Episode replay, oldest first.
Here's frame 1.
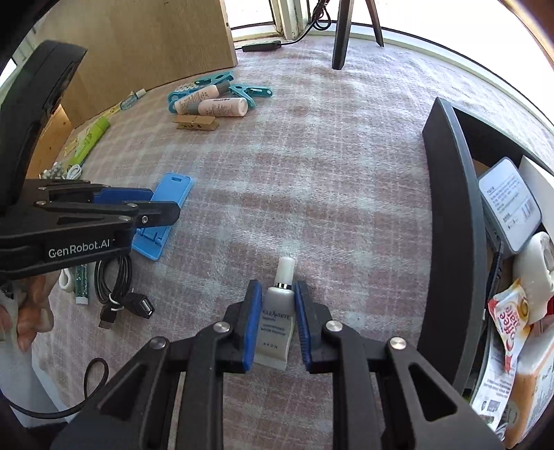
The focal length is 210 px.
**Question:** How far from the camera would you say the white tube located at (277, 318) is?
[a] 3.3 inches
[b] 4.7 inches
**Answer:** [b]

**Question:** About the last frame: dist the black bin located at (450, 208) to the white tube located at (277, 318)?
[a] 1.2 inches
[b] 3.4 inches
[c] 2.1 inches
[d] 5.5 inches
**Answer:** [d]

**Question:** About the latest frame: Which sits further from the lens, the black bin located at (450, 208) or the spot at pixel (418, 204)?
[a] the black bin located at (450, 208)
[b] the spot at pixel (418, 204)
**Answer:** [b]

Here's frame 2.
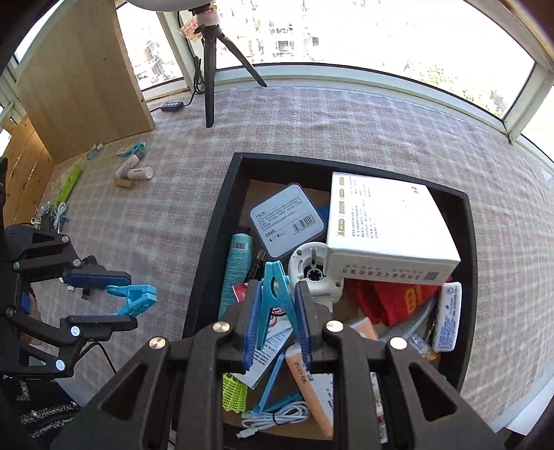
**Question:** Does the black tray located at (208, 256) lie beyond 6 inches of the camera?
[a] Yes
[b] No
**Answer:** [a]

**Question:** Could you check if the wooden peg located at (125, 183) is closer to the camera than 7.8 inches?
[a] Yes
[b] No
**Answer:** [b]

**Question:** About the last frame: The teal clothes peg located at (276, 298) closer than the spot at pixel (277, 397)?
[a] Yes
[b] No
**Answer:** [a]

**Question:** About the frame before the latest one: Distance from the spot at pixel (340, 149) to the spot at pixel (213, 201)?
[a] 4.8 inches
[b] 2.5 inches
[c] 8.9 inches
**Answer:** [a]

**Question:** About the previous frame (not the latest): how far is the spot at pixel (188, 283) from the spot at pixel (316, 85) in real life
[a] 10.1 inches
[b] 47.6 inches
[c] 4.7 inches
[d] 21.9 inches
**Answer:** [a]

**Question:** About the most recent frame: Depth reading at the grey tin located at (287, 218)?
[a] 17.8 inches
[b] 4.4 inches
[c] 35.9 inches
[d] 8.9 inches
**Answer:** [d]

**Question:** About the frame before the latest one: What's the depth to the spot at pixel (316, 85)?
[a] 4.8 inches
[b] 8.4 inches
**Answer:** [b]

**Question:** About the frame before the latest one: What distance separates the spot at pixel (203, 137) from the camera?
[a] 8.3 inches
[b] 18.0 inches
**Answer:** [a]

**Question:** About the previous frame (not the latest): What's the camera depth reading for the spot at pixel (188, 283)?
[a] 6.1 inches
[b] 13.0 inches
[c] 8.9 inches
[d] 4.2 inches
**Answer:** [a]

